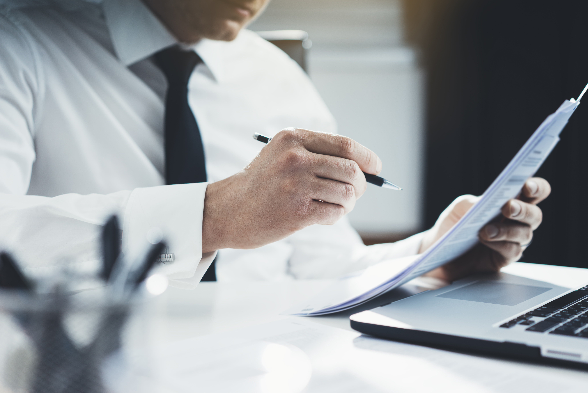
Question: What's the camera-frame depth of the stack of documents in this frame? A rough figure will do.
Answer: 361 mm

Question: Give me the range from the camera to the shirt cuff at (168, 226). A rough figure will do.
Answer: 401 mm

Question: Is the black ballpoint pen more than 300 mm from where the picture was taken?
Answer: yes

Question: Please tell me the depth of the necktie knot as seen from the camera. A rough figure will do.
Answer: 599 mm

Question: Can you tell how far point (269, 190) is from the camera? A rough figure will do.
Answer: 382 mm

